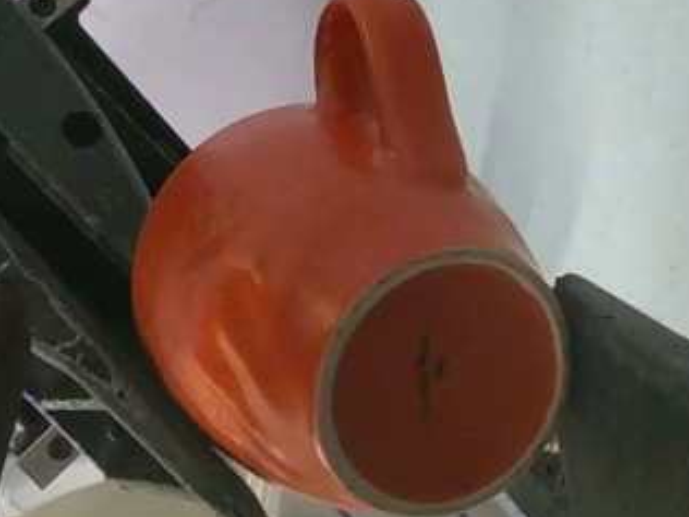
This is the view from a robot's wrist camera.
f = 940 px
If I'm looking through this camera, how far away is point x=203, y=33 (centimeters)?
Looks like 78.4cm.
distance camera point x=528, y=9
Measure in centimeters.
Roughly 58.8cm.
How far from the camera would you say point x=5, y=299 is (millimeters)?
132mm from the camera.
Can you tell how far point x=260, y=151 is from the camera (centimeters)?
Somewhere near 14.6cm.
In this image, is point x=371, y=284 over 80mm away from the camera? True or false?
true
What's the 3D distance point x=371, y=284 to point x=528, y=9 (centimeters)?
About 50.8cm apart.
